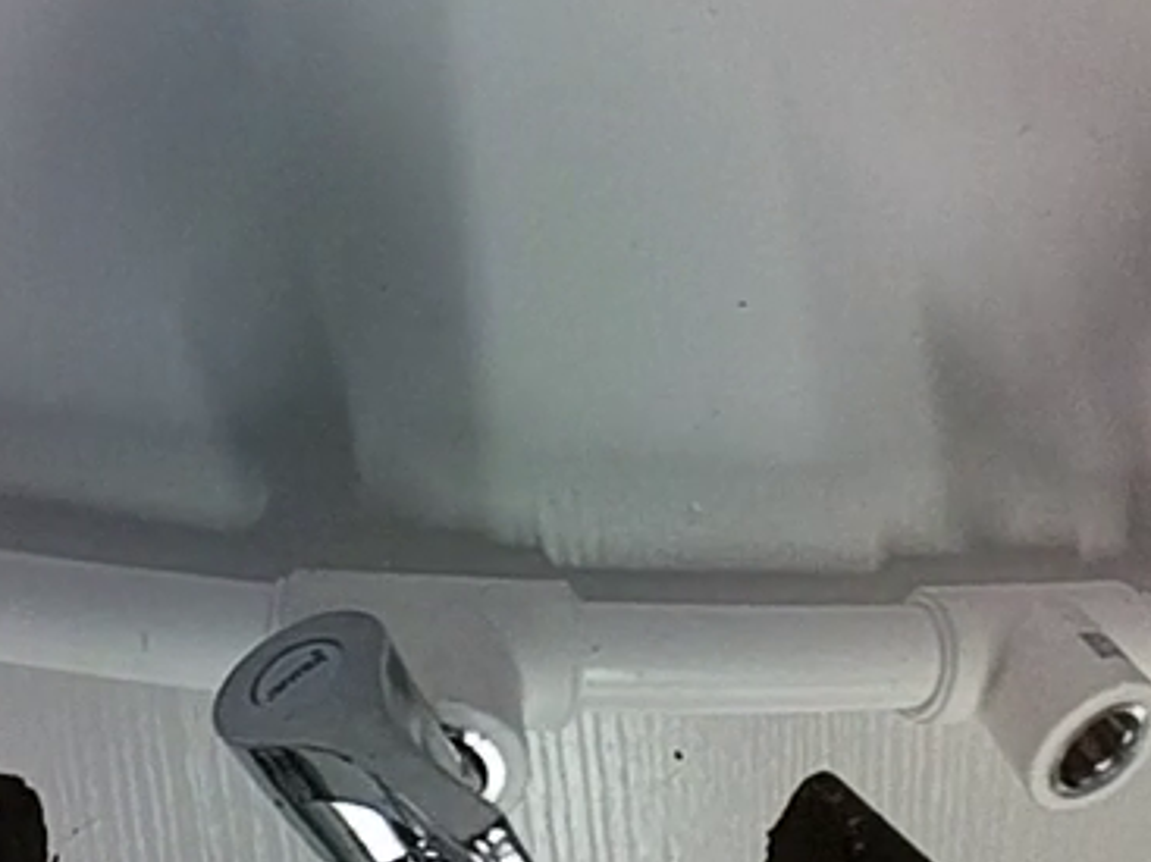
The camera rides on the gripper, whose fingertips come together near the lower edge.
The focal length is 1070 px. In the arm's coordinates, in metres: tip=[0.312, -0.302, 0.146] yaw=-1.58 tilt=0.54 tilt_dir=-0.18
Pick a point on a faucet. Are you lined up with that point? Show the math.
Faucet: pixel (327, 716)
Where the gripper would land: (389, 681)
Offset right in the picture: about -0.009 m
Offset up in the picture: about -0.004 m
Picture right, in the arm's axes = (cos(yaw), sin(yaw)) = (cos(-1.58), sin(-1.58)) = (-0.009, -1.000)
Picture up, in the arm's axes = (-sin(yaw), cos(yaw)) = (1.000, -0.009)
Move = offset right * picture right + offset up * picture up = -0.009 * (-0.009, -1.000) + (-0.004) * (1.000, -0.009) = (-0.004, 0.009) m
Target = tip + move = (0.312, -0.302) + (-0.004, 0.009) = (0.308, -0.293) m
Length of the move = sqrt((-0.004)^2 + 0.009^2) = 0.010 m
Lined up (within 0.02 m)? 0.010 < 0.02, so yes
